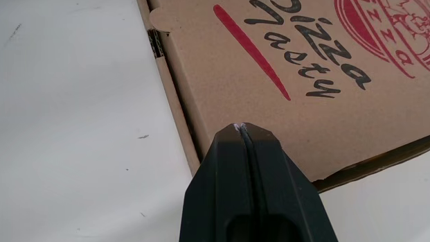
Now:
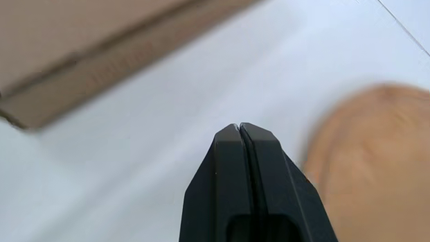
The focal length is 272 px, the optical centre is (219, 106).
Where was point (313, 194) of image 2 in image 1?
on the gripper
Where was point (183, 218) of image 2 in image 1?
on the gripper
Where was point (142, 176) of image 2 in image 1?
out of view
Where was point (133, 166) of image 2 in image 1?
out of view
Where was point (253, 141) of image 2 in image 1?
on the gripper
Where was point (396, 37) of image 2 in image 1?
out of view
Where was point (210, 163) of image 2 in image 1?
on the gripper
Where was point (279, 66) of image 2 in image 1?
out of view
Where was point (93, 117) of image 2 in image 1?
hidden
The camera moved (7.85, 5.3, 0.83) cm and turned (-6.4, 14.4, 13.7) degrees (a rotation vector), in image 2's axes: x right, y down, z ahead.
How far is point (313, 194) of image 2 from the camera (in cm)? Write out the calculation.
In image 1: it moves with the camera, so can't triangulate
Depth by eye ≈ 6.7 cm
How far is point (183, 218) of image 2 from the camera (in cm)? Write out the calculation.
In image 1: it moves with the camera, so can't triangulate
Depth by eye ≈ 6.1 cm
